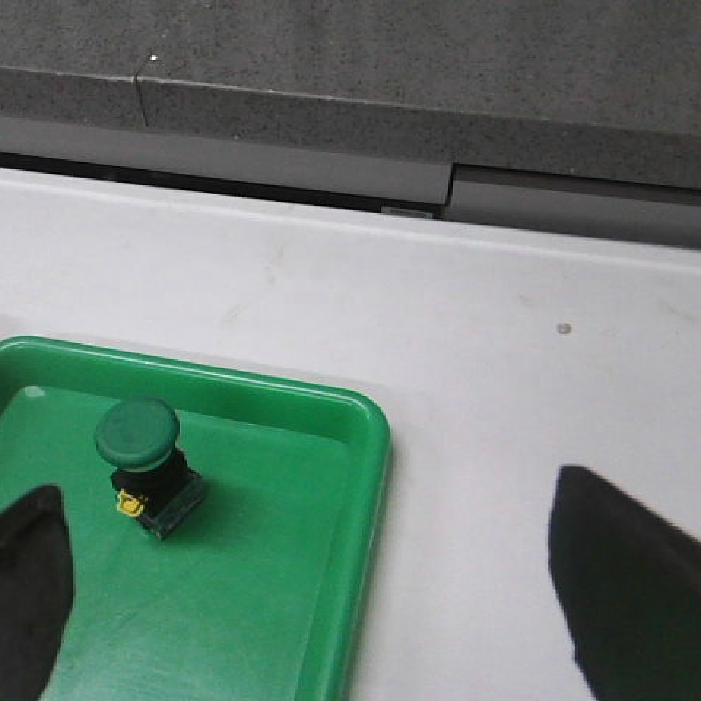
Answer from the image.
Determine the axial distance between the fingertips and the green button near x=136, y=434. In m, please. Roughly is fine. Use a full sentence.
For the fingertips to be even with the green button near x=136, y=434, the arm must advance 0.20 metres.
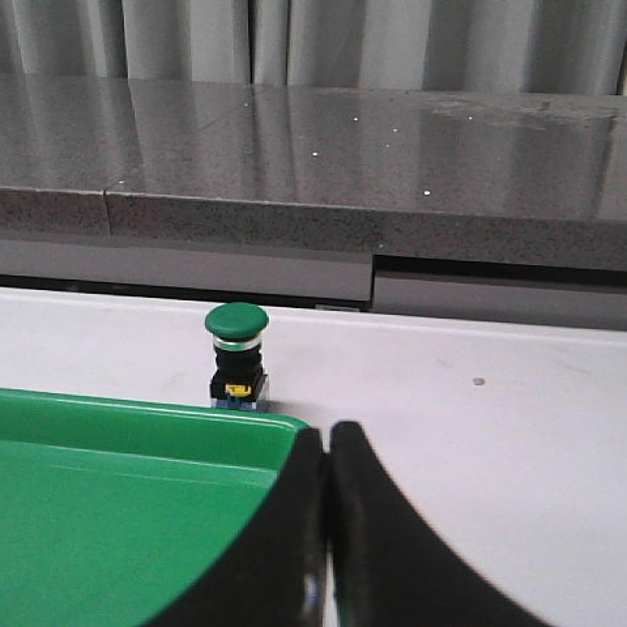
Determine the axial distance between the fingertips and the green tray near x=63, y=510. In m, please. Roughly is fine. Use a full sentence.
For the fingertips to be even with the green tray near x=63, y=510, the arm must advance 0.19 metres.
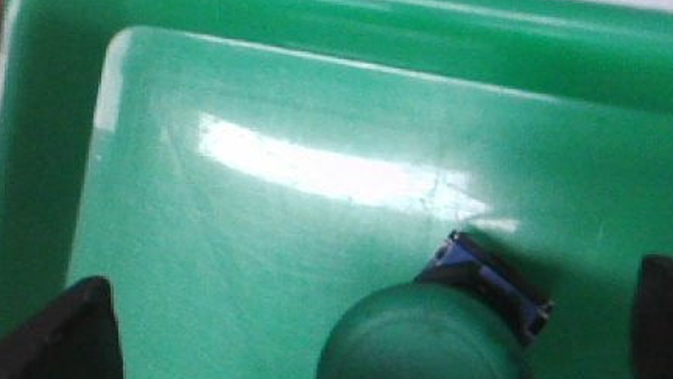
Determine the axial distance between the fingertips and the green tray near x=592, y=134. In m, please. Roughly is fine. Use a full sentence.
For the fingertips to be even with the green tray near x=592, y=134, the arm must advance 0.09 metres.
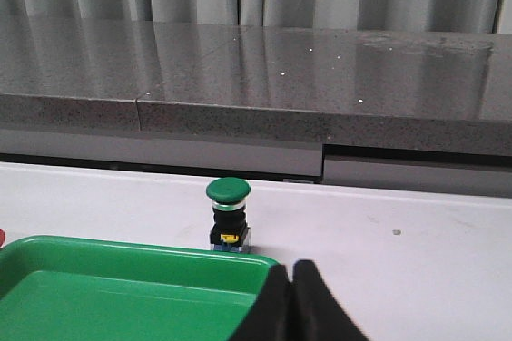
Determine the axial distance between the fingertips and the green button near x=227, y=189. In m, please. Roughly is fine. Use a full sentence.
For the fingertips to be even with the green button near x=227, y=189, the arm must advance 0.26 metres.
